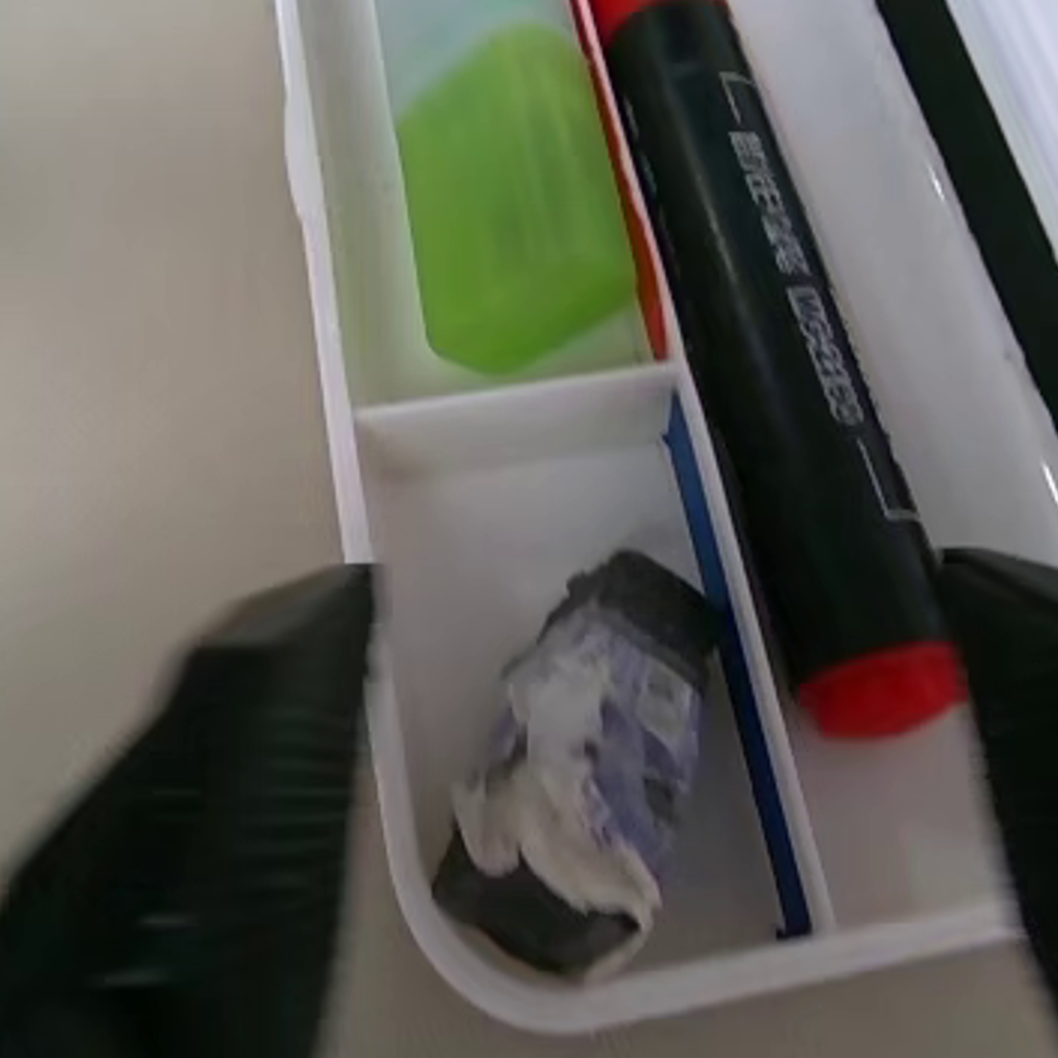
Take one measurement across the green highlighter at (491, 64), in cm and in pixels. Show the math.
Physical size ≈ 2.4 cm
Endpoints: (389, 80), (578, 52)
Size in pixels = √((578 - 389)² + (80 - 52)²) = 191 px
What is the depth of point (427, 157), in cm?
13.9
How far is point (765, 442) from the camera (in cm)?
12.5
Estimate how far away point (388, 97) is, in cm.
14.7
